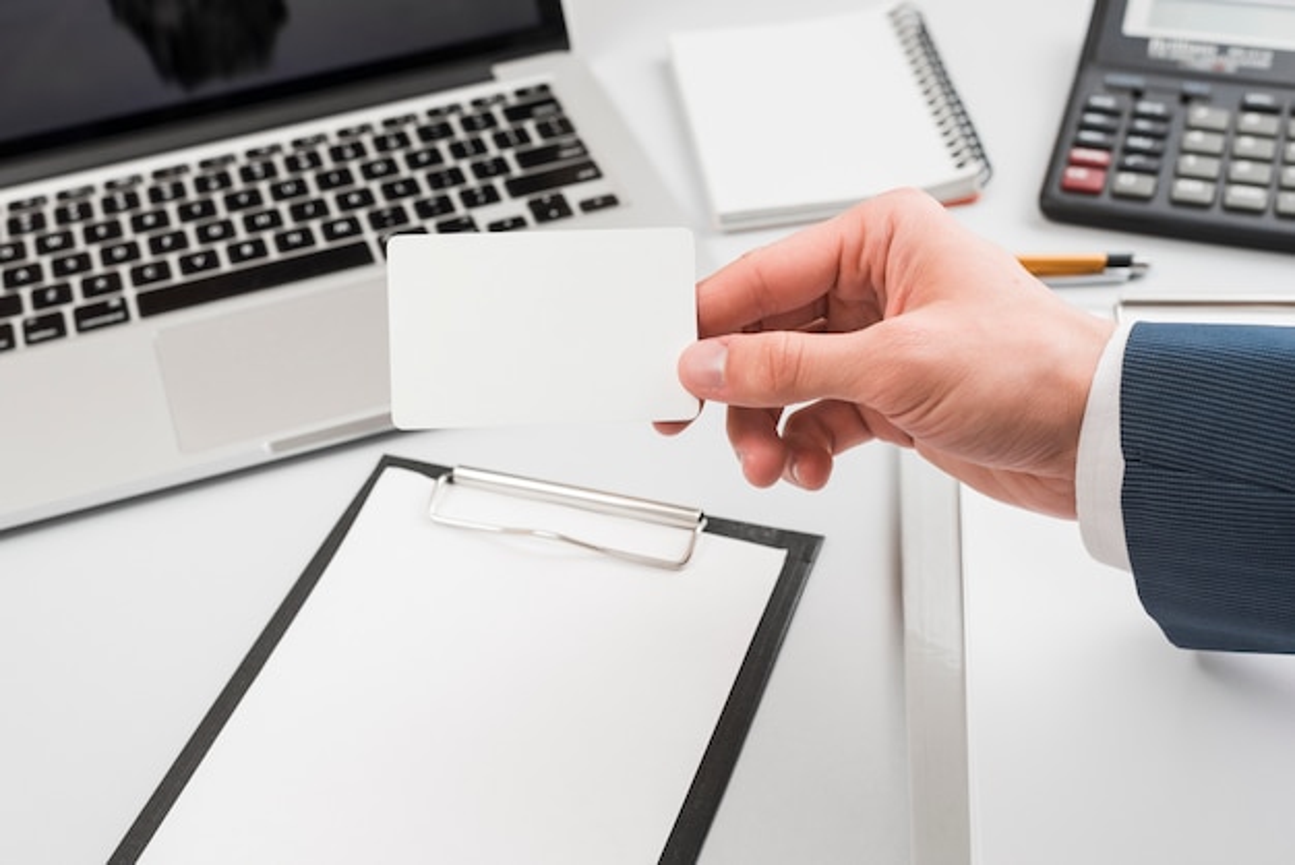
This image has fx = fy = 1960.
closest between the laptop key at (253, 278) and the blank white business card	The blank white business card
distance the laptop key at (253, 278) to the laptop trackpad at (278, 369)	0.05 metres
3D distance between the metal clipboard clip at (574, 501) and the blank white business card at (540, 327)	0.08 metres
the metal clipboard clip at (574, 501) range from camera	0.66 metres
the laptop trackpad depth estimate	0.70 metres
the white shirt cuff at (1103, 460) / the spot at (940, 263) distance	0.08 metres
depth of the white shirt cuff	0.59 metres
